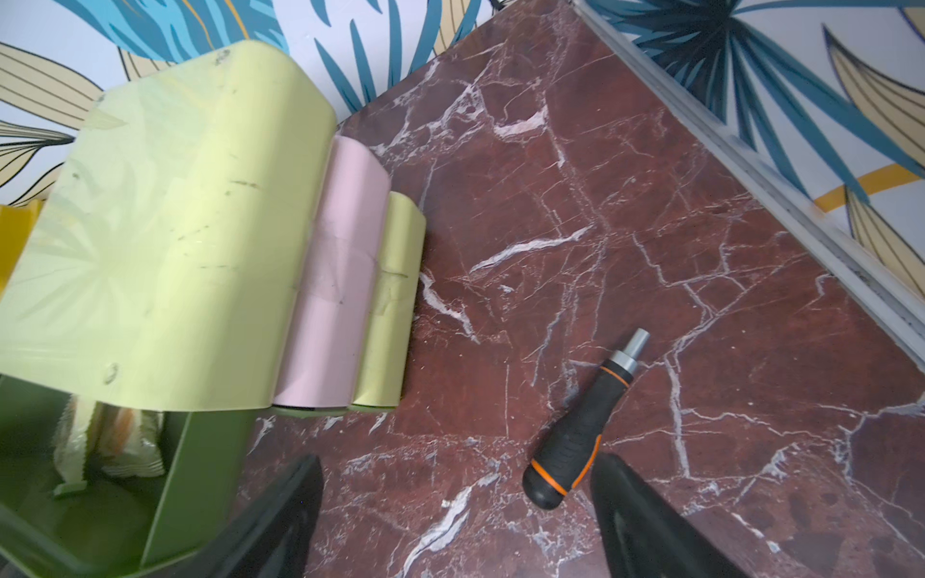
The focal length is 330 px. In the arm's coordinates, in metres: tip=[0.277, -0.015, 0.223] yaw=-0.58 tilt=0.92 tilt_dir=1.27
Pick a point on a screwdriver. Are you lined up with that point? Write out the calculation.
Screwdriver: at (563, 458)
Going straight down, the gripper lands at: (536, 449)
Gap right in the picture: about 0.020 m
Gap up in the picture: about -0.006 m
Picture right, in the arm's axes = (cos(yaw), sin(yaw)) = (cos(-0.58), sin(-0.58)) = (0.836, -0.548)
Picture up, in the arm's axes = (-sin(yaw), cos(yaw)) = (0.548, 0.836)
Move = gap right * picture right + gap up * picture up = 0.020 * (0.836, -0.548) + (-0.006) * (0.548, 0.836) = (0.013, -0.016) m
New position = tip + move = (0.277, -0.015) + (0.013, -0.016) = (0.290, -0.031) m
Length of the move = sqrt(0.013^2 + (-0.016)^2) = 0.021 m
Lined up (within 0.02 m)? 0.021 >= 0.02, so no
